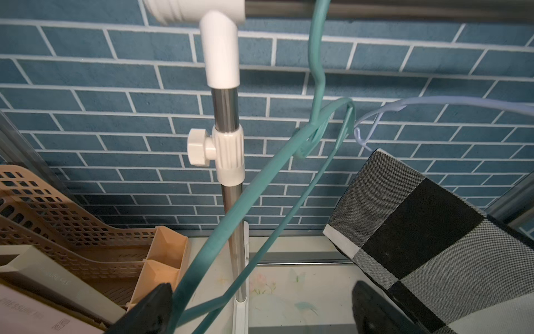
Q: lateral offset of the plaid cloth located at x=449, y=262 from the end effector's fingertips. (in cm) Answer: Estimate: 27.1 cm right.
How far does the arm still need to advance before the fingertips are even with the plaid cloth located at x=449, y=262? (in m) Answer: Approximately 0.126 m.
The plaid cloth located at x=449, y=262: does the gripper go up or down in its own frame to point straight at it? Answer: Move down.
